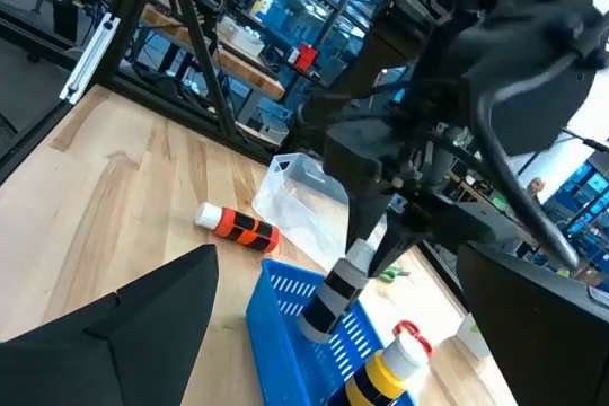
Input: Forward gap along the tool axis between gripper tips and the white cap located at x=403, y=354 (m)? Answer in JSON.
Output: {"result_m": 0.113}
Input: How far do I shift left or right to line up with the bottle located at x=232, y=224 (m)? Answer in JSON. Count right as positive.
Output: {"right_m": -0.101}
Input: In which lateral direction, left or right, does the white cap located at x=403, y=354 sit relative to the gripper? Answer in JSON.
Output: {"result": "right"}
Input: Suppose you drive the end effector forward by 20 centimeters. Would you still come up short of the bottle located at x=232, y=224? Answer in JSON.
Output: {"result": true}
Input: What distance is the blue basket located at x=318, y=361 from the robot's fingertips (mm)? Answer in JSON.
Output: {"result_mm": 279}
